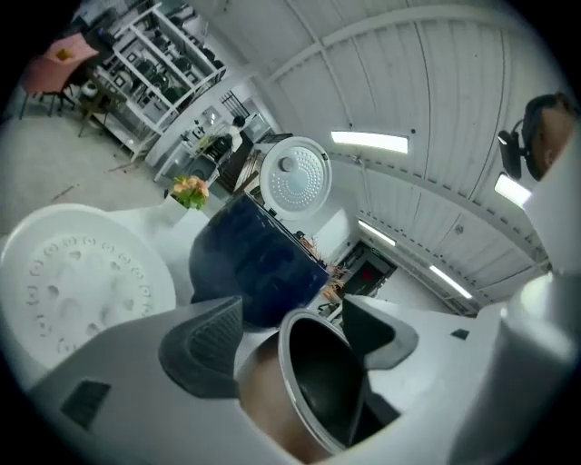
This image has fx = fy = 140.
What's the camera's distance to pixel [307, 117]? 234.3 cm
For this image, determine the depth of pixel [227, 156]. 175.4 cm
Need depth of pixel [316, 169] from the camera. 43.4 cm
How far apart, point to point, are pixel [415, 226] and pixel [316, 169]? 319.9 cm
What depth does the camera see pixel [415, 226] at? 237.9 cm
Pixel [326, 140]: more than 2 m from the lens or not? Yes
